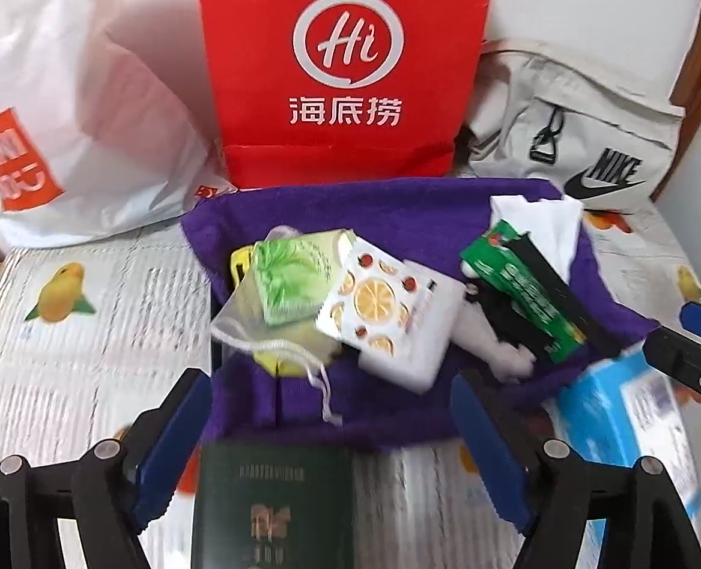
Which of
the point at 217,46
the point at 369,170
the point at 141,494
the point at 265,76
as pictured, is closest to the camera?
the point at 141,494

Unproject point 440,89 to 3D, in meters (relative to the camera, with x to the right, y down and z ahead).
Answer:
(0.080, -0.168, 0.281)

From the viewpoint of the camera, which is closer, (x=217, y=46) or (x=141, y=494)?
(x=141, y=494)

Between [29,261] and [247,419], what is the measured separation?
0.300 m

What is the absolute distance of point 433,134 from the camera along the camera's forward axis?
319 millimetres

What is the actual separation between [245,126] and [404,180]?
153 millimetres

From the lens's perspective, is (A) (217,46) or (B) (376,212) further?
(B) (376,212)

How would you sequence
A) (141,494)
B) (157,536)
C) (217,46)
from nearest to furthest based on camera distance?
(141,494) → (157,536) → (217,46)

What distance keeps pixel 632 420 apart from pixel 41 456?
426 mm

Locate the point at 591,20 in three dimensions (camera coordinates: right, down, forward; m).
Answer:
(0.332, -0.350, 0.319)

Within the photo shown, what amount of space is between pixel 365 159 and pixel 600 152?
0.268 metres

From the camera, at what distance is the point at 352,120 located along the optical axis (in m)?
0.302

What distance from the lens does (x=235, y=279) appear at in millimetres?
264

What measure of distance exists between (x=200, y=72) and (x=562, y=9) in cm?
45.0

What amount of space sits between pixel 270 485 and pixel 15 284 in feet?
1.094

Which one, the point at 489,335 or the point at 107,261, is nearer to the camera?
the point at 489,335

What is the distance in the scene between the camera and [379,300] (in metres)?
0.232

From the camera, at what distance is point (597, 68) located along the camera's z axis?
0.954ft

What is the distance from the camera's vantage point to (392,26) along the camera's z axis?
0.232 meters

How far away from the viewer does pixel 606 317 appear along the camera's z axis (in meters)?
0.270

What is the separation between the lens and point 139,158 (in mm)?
247

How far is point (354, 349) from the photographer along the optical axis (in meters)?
0.262

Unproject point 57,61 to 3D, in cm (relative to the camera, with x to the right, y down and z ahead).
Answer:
(-18.2, -14.0, 14.4)
